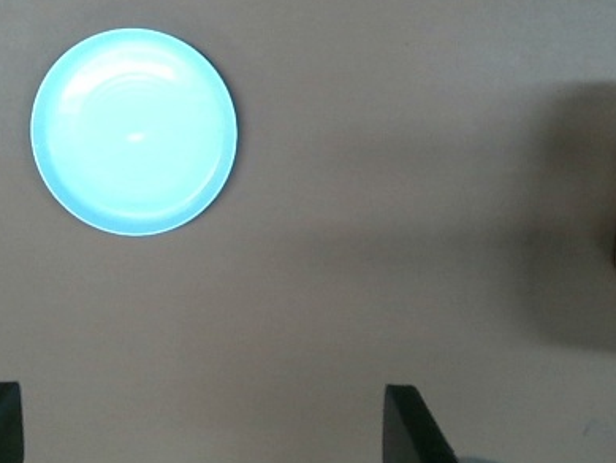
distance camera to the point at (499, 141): 587 mm.
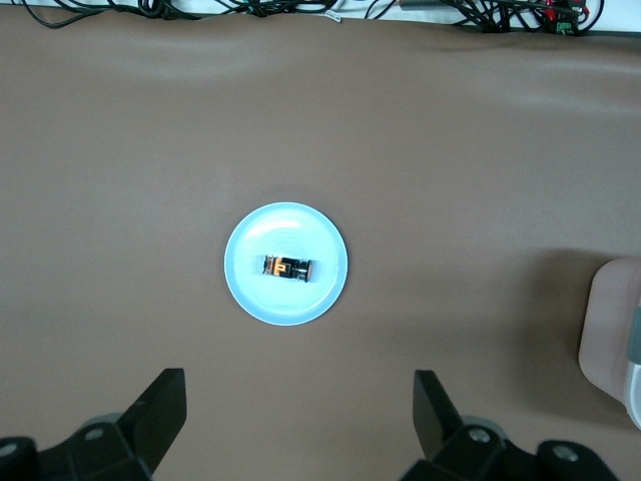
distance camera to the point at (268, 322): 585 mm.
